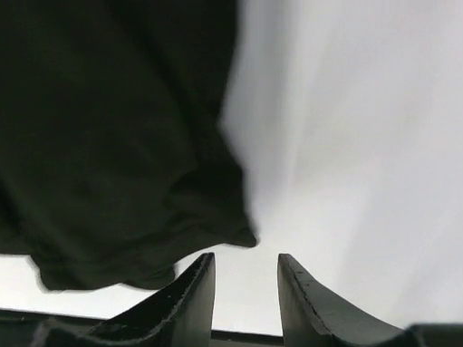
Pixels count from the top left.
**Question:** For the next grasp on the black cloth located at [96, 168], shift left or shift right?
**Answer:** Left.

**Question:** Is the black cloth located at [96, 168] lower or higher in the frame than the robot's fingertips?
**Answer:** Higher.

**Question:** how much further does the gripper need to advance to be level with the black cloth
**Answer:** 40 mm.

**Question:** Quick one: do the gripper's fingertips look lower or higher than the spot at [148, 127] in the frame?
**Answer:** Lower.

